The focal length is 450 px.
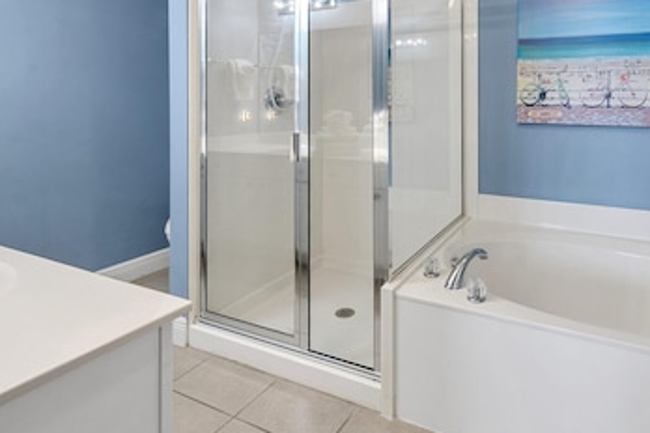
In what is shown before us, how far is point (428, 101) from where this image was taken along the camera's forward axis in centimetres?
229

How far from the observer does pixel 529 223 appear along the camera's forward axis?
2.41 m

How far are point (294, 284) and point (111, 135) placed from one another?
1749 mm

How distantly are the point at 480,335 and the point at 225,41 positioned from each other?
1888 mm

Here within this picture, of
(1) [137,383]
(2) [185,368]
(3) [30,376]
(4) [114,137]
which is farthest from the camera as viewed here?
(4) [114,137]

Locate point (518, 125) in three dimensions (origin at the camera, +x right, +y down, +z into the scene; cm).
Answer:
(113, -52, 239)

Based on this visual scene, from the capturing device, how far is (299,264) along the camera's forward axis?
2268mm

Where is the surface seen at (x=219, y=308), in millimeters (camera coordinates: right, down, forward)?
(-493, 464, 2485)

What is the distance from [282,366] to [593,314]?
1.48 m

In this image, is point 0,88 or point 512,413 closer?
point 512,413

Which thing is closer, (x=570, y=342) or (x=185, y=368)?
(x=570, y=342)

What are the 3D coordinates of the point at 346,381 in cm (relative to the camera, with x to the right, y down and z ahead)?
(11, 66, 187)

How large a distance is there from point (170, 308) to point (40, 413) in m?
0.20

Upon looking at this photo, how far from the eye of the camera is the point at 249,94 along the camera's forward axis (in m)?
2.47

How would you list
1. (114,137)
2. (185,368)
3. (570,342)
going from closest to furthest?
(570,342)
(185,368)
(114,137)

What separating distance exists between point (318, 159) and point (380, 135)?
1.37 ft

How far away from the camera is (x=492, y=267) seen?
7.11ft

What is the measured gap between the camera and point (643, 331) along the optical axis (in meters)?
1.83

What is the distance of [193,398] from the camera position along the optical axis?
2.01 meters

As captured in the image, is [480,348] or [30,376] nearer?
[30,376]

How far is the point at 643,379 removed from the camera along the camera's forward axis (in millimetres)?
1176

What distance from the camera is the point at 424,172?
2277mm

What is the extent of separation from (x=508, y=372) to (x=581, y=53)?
169 centimetres
